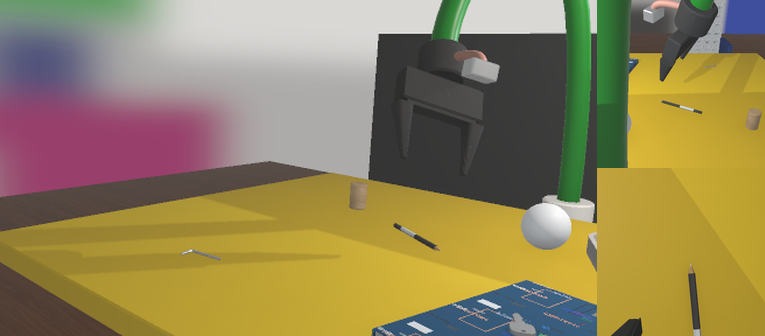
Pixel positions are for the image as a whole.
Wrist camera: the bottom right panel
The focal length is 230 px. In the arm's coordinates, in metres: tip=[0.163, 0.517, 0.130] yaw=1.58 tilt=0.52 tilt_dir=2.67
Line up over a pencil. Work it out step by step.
Pencil: at (694, 303)
Where the gripper would land: (689, 305)
Gap right in the image: about 0.004 m
Gap up in the image: about 0.002 m
Image right, in the arm's axes = (cos(yaw), sin(yaw)) = (cos(1.58), sin(1.58)) = (-0.009, 1.000)
Image up, in the arm's axes = (-sin(yaw), cos(yaw)) = (-1.000, -0.009)
Move = gap right * image right + gap up * image up = 0.004 * (-0.009, 1.000) + 0.002 * (-1.000, -0.009) = (-0.002, 0.004) m
New position = tip + move = (0.163, 0.517) + (-0.002, 0.004) = (0.161, 0.521) m
Length of the move = sqrt((-0.002)^2 + 0.004^2) = 0.004 m
Lined up already (within 0.02 m)? 0.004 < 0.02, so yes
